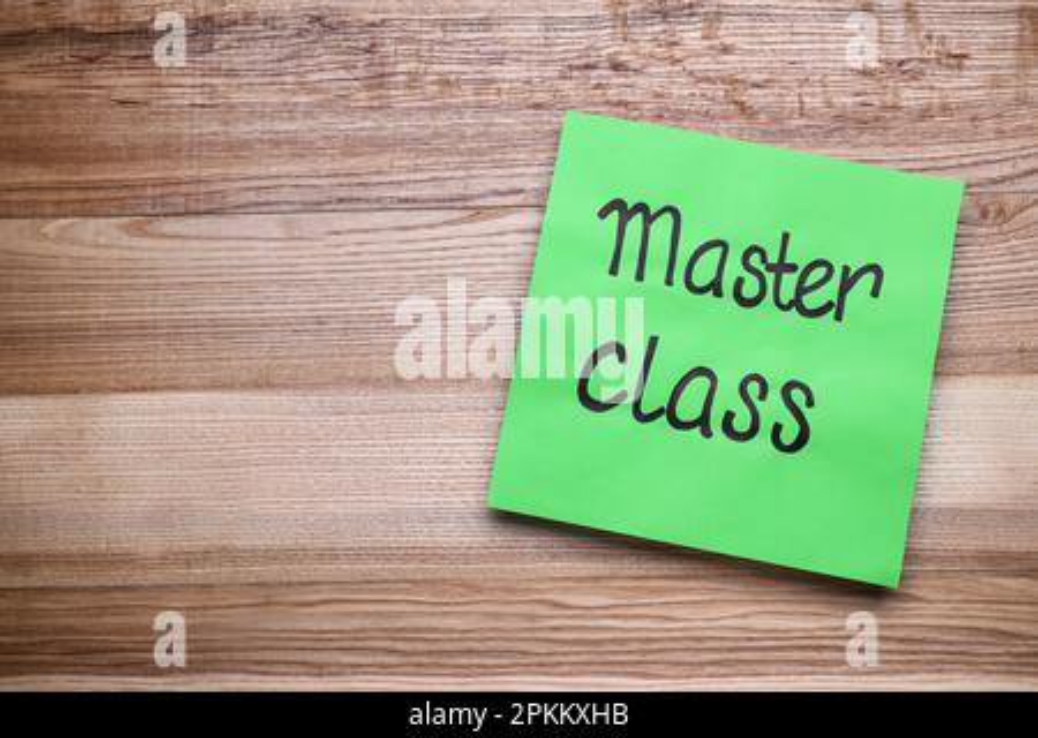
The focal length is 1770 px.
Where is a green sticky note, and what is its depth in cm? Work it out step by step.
Location: (730, 349)
Opposite edges: (545, 220), (914, 478)
Size in pixels = sqrt((914 - 545)^2 + (478 - 220)^2) = 450 px
Real size: about 8.5 cm
Distance = focal length * real size / size in pixels = 1770 * 8.5 / 450 = 33.4 cm
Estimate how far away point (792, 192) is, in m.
0.334
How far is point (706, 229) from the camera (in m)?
0.335
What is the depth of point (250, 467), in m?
0.337
